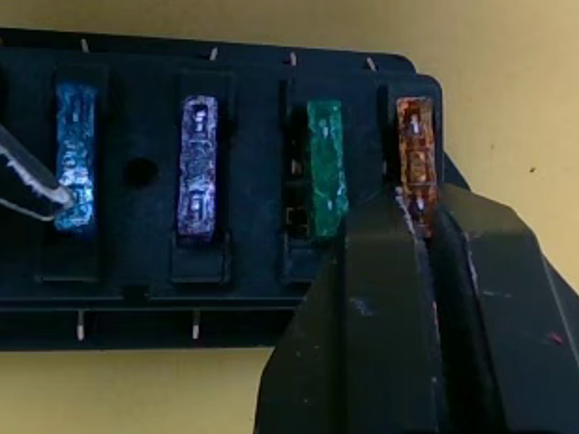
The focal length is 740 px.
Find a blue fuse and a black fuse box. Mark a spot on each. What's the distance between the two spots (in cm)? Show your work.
Blue fuse: at (75, 96), depth ≈ 10.4 cm
Black fuse box: at (12, 283), depth ≈ 10.1 cm
Offset across the image ≈ 2.7 cm
Depth offset = 10.4 - 10.1 = 0.3 cm
Distance = √(offset across the image² + depth offset²) = √(2.7² + 0.3²) = 2.7 cm
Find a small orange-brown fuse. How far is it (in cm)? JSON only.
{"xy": [416, 122], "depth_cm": 11.1}
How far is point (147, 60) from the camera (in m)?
0.11
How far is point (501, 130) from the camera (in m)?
0.15
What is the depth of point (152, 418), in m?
0.12
